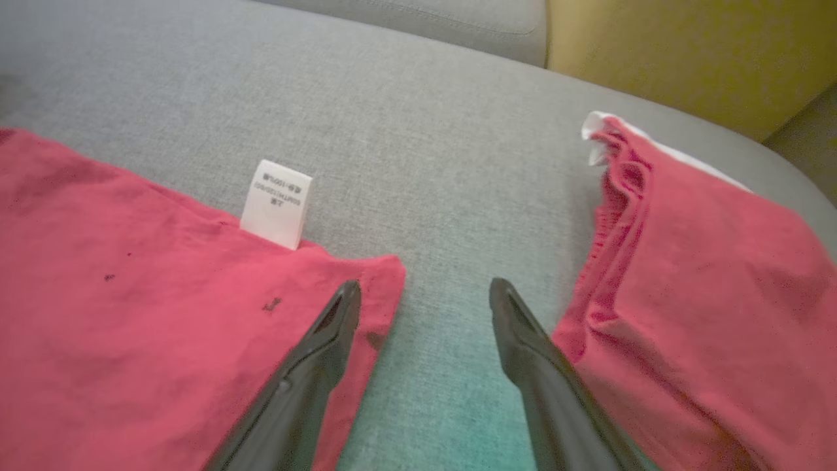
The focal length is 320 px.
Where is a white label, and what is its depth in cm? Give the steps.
Location: (277, 202)
Endpoints: (267, 239), (287, 167)
Size in pixels = √((287 − 267)² + (239 − 167)²) = 75 px
Actual size ≈ 3.1 cm
Depth = focal length × actual size ÷ size in pixels = 320 × 3.1 ÷ 75 = 13.2 cm
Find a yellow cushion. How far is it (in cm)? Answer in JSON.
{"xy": [686, 52], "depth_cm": 34.8}
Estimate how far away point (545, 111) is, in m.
0.242
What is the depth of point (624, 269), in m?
0.116
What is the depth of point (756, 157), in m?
0.306
